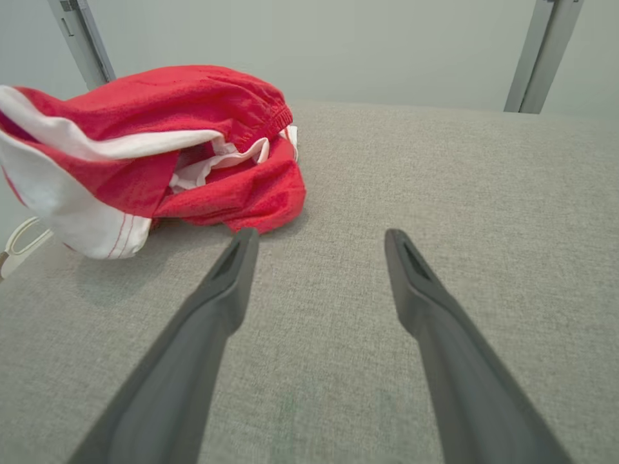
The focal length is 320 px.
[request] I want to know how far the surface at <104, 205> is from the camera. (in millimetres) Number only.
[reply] 187
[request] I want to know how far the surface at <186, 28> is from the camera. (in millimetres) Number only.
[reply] 682
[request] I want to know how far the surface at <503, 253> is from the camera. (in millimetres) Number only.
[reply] 209
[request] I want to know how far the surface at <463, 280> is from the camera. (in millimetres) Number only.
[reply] 197
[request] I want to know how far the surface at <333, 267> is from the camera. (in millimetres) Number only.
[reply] 212
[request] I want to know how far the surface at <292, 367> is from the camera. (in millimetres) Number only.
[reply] 171
